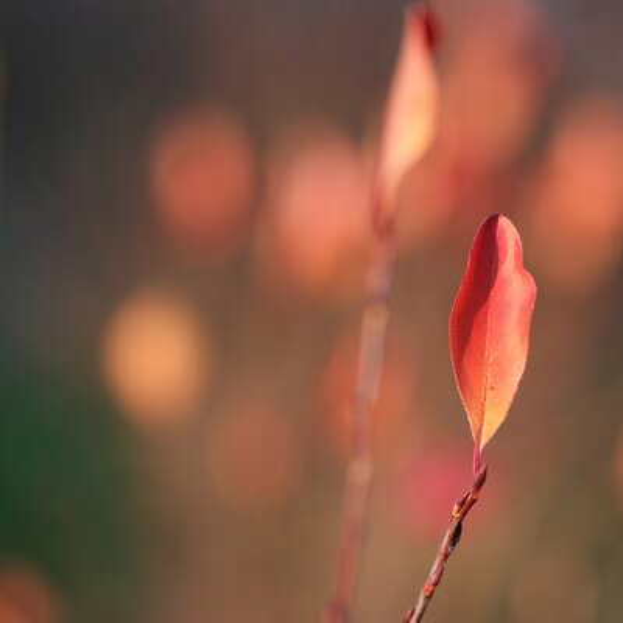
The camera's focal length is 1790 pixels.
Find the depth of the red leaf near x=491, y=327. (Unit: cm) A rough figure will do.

31 cm

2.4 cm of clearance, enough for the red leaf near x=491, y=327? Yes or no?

yes

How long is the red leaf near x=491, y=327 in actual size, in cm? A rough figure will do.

4 cm

